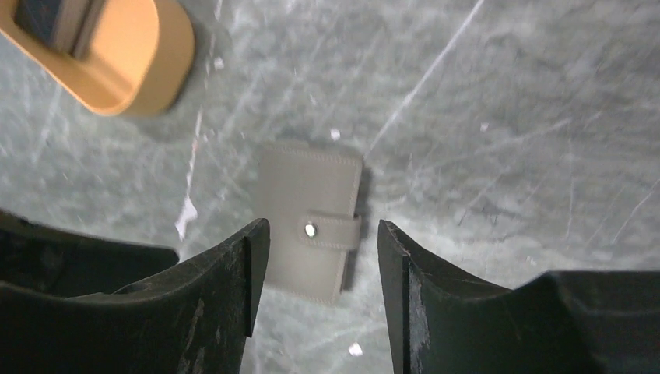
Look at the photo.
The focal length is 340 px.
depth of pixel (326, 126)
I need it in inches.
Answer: ~9.5 inches
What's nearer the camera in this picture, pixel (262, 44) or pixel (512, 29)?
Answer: pixel (512, 29)
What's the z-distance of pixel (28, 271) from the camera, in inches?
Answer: ~7.0 inches
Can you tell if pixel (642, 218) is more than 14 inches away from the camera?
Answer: no
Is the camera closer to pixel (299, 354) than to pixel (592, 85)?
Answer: no
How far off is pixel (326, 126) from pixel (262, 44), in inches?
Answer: ~3.2 inches
